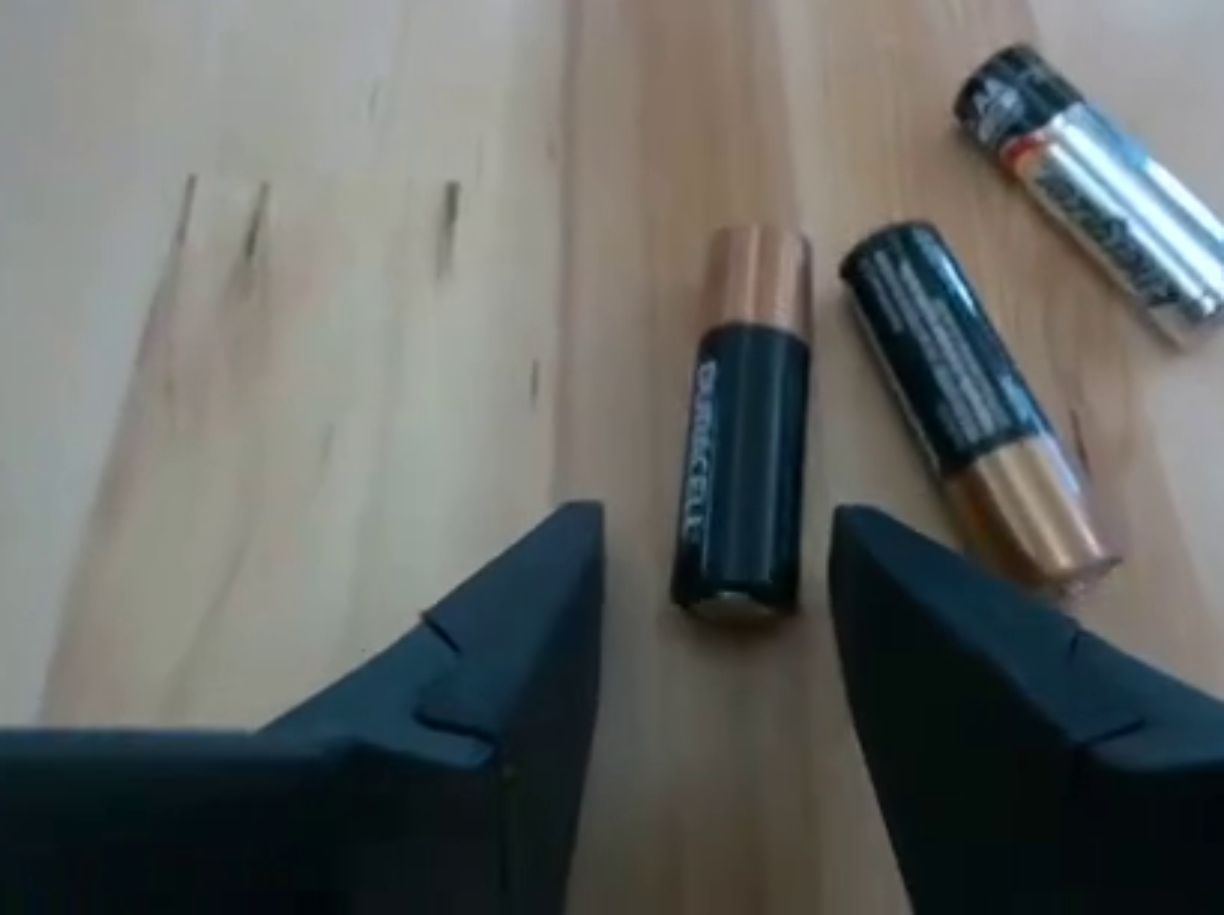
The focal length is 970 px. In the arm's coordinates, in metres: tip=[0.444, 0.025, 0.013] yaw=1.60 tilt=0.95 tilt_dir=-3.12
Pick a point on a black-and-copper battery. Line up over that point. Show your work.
Black-and-copper battery: at (740, 426)
Going straight down, the gripper lands at: (726, 555)
Error right in the image ≈ 0.001 m
Error up in the image ≈ 0.011 m
Image right, in the arm's axes = (cos(yaw), sin(yaw)) = (cos(1.60), sin(1.60)) = (-0.029, 1.000)
Image up, in the arm's axes = (-sin(yaw), cos(yaw)) = (-1.000, -0.029)
Move = error right × image right + error up × image up = 0.001 × (-0.029, 1.000) + 0.011 × (-1.000, -0.029) = (-0.011, 0.001) m
Goal = tip + move = (0.444, 0.025) + (-0.011, 0.001) = (0.433, 0.026) m
Distance to move = √((-0.011)² + 0.001²) = 0.011 m
Lined up to begin with (within 0.02 m)? 0.011 < 0.02, so yes
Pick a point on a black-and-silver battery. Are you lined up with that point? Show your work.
Black-and-silver battery: at (1117, 186)
Going straight down, the gripper lands at: (726, 555)
Error right in the image ≈ 0.054 m
Error up in the image ≈ 0.048 m
Image right, in the arm's axes = (cos(yaw), sin(yaw)) = (cos(1.60), sin(1.60)) = (-0.029, 1.000)
Image up, in the arm's axes = (-sin(yaw), cos(yaw)) = (-1.000, -0.029)
Move = error right × image right + error up × image up = 0.054 × (-0.029, 1.000) + 0.048 × (-1.000, -0.029) = (-0.050, 0.053) m
Goal = tip + move = (0.444, 0.025) + (-0.050, 0.053) = (0.394, 0.078) m
Distance to move = √((-0.050)² + 0.053²) = 0.073 m
Lined up (within 0.02 m)? 0.073 ≥ 0.02, so no
